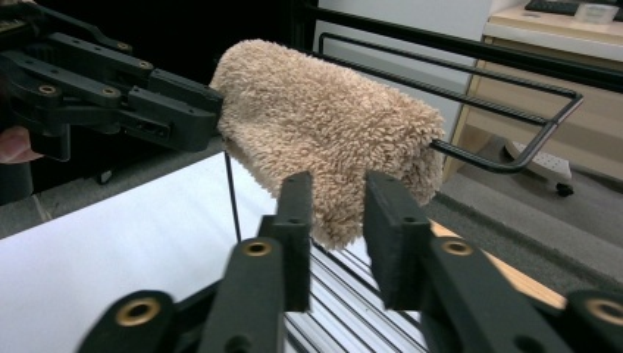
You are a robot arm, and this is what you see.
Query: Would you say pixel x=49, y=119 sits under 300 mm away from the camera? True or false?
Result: true
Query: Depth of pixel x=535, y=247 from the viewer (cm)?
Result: 122.4 cm from the camera.
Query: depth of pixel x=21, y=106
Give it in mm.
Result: I'd say 135 mm.
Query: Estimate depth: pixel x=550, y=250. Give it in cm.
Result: 121.1 cm.
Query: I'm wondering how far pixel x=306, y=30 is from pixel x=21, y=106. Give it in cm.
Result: About 140.5 cm.
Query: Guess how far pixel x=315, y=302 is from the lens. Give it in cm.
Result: It's about 35.6 cm away.
